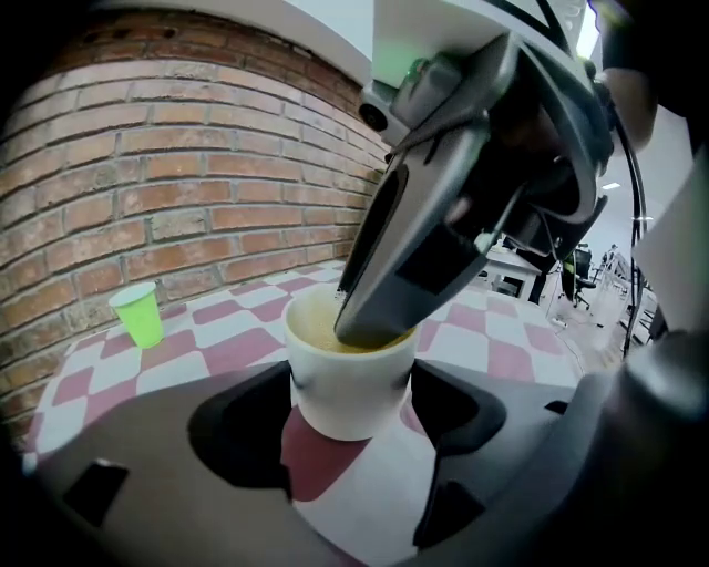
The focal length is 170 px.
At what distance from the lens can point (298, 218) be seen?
450mm

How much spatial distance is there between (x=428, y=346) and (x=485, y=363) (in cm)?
7.7

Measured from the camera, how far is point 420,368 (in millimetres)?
77

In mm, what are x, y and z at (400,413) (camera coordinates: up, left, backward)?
(-113, -39, -119)

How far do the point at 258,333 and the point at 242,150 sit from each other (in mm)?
399

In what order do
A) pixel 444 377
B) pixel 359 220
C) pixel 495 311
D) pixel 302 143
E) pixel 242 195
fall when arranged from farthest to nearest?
pixel 359 220 → pixel 302 143 → pixel 242 195 → pixel 495 311 → pixel 444 377

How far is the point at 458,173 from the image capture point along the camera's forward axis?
0.032m

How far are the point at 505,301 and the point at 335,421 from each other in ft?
1.421

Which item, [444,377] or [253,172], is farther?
[253,172]

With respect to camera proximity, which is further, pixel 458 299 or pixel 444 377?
pixel 458 299

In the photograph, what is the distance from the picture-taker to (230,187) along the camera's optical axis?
0.291 metres

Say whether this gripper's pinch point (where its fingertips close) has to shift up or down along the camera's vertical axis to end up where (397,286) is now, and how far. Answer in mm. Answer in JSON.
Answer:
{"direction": "up", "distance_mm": 52}

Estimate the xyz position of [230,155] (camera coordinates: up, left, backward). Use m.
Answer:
(0.278, 0.273, -0.265)

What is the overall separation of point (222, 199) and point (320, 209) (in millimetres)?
285

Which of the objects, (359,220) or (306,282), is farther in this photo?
(359,220)

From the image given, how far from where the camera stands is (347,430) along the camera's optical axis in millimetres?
80

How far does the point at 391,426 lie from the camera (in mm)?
108

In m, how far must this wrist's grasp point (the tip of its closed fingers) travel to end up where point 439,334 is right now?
0.160

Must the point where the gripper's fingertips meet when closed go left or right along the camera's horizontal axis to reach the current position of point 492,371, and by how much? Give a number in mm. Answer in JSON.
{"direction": "right", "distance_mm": 153}

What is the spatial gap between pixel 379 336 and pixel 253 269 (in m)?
0.407

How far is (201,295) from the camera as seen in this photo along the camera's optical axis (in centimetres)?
29.0

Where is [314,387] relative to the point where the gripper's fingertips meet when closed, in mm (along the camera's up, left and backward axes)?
(4, 27, 40)

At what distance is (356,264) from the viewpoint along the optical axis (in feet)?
0.356

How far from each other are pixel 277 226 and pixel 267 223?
2.9 centimetres

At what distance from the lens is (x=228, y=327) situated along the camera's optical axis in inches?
8.36

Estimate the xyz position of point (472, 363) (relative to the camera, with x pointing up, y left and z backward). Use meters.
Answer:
(-0.099, -0.141, -0.166)

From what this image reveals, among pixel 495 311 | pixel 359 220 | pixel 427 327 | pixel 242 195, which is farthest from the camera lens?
pixel 359 220
